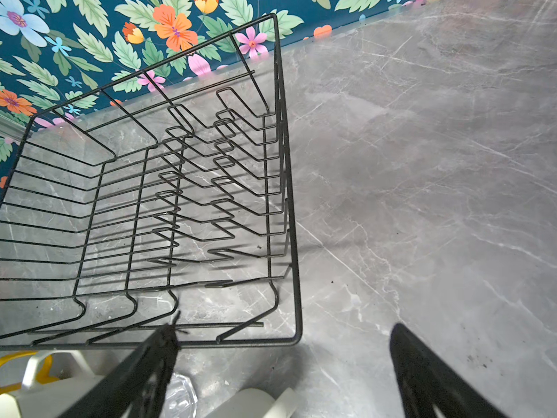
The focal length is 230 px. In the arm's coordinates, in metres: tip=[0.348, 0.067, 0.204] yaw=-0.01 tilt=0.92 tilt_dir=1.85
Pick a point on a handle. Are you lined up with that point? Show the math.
Handle: at (29, 384)
Where the gripper would land if lowered vertically: (337, 318)
Error right in the picture ≈ -0.304 m
Error up in the picture ≈ -0.055 m
Picture right, in the arm's axes = (cos(yaw), sin(yaw)) = (cos(-0.01), sin(-0.01)) = (1.000, -0.010)
Picture up, in the arm's axes = (-sin(yaw), cos(yaw)) = (0.010, 1.000)
Move = error right × picture right + error up × picture up = -0.304 × (1.000, -0.010) + (-0.055) × (0.010, 1.000) = (-0.305, -0.052) m
Target = tip + move = (0.348, 0.067) + (-0.305, -0.052) = (0.043, 0.015) m
Length of the move = √((-0.305)² + (-0.052)²) = 0.309 m
Lined up (within 0.02 m)? 0.309 ≥ 0.02, so no
